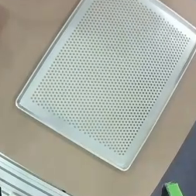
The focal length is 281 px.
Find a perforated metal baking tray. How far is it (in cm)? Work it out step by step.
Pixel: (114, 67)
Edges: (58, 34), (167, 103)
Span in the image = √((167 - 58)² + (103 - 34)²) = 129 px
Real span ≈ 30.9 cm
Distance = focal length × real span / span in the image = 281 × 30.9 / 129 = 67.3 cm
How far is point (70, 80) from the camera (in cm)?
64.0
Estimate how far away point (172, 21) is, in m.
0.663
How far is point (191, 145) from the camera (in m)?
1.644
